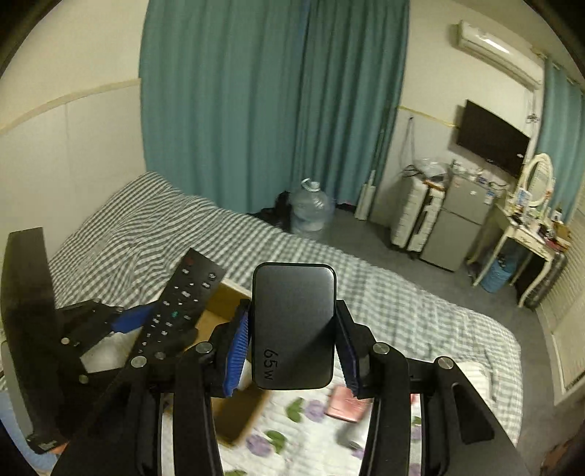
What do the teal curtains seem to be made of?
They seem to be made of fabric.
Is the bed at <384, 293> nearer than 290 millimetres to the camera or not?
No
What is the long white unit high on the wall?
an air conditioner
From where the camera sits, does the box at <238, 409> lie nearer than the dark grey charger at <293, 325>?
No
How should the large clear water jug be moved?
upright, with a firm grip
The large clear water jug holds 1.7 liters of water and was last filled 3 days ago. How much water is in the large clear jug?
1.7 liters
